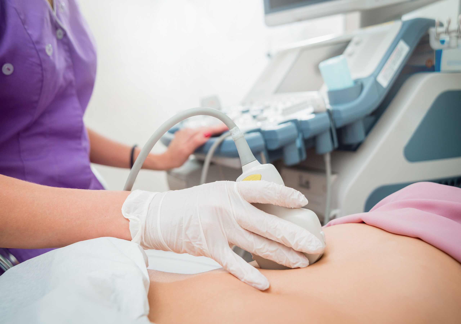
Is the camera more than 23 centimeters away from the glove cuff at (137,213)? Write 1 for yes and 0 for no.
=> 1
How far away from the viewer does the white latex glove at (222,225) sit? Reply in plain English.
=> Close to 37.6 centimeters.
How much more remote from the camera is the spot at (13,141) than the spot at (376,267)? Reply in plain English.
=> Looks like 13.9 centimeters.
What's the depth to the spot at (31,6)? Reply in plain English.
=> The spot at (31,6) sits about 47.3 centimeters away.
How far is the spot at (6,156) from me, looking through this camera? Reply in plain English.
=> Roughly 47.2 centimeters.
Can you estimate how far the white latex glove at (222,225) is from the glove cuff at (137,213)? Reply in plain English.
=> Best guess: 9.2 centimeters.
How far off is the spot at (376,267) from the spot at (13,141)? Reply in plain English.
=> Around 46.2 centimeters, point to point.
